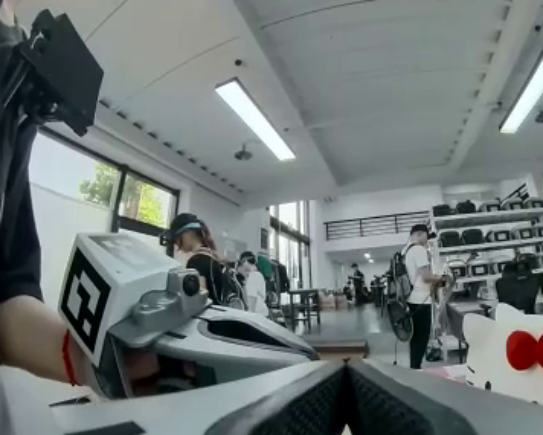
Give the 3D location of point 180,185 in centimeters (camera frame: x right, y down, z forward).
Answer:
(-136.8, -48.4, 359.0)

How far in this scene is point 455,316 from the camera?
155.5cm

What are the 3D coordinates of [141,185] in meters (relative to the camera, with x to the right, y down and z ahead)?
(-1.824, -0.459, 3.251)

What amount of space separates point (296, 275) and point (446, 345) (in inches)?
129.46

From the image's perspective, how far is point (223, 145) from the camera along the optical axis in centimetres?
319.7

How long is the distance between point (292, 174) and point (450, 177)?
2632 millimetres

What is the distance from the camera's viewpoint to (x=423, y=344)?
166.6 centimetres

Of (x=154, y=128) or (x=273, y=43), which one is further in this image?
(x=154, y=128)

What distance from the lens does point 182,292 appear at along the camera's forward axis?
19.3 centimetres

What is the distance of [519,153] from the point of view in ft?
7.42

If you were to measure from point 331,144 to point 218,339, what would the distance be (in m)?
3.15

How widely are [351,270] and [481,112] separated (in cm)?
382.1

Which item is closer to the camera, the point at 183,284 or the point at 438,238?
the point at 183,284

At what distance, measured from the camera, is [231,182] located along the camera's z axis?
4.25 meters

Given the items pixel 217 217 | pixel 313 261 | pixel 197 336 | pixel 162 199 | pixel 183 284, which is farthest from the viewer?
pixel 313 261

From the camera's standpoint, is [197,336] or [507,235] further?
[507,235]

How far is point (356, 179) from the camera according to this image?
3.69 metres

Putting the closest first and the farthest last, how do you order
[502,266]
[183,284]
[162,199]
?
1. [183,284]
2. [502,266]
3. [162,199]

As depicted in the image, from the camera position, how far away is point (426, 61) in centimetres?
156.5

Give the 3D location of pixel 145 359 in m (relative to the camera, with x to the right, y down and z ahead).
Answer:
(-0.092, 0.092, 0.142)

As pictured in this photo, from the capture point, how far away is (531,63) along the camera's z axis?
106.3cm

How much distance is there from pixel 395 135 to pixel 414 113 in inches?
17.19

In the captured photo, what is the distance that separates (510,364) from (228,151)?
3.48 m
